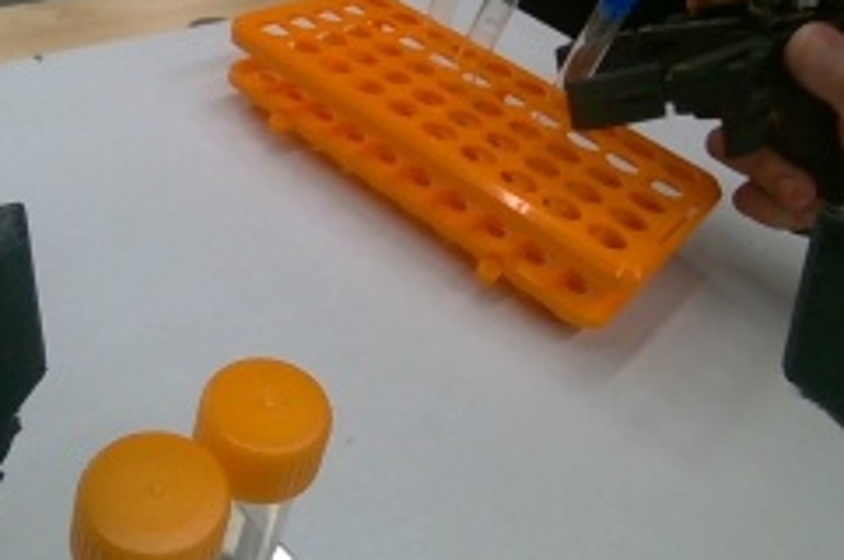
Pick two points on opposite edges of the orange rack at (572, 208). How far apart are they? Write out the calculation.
Real size ~ 24.1 cm
Opposite edges: (236, 22), (662, 265)
Size in the image = sqrt((662 - 236)**2 + (265 - 22)**2) = 490 px
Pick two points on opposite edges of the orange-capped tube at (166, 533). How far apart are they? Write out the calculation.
Real size ~ 1.9 cm
Opposite edges: (71, 533), (222, 533)
Size in the image = 222 - 71 = 151 px
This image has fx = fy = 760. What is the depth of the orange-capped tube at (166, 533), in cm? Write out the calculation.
Depth = focal length * real size / size in the image = 760 * 1.9 / 151 = 9.6 cm
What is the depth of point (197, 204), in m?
0.36
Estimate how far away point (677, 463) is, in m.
0.29
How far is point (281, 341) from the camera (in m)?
0.30
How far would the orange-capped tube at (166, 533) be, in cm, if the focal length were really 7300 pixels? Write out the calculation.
Depth = focal length * real size / size in the image = 7300 * 1.9 / 151 = 91.9 cm
